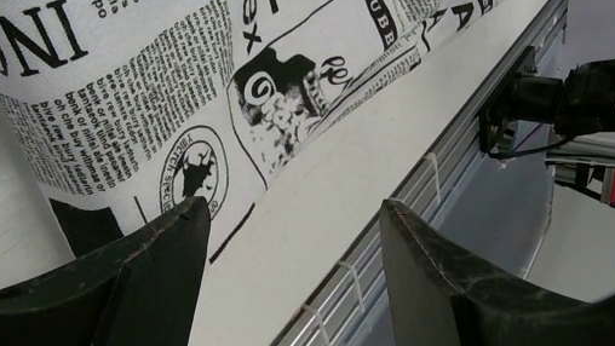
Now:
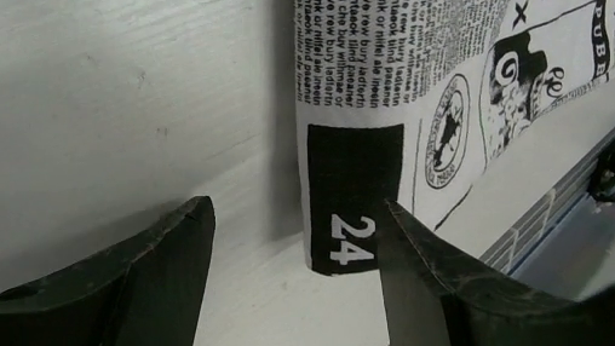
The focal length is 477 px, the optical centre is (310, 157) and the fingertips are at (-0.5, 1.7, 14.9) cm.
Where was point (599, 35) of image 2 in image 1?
[378, 8]
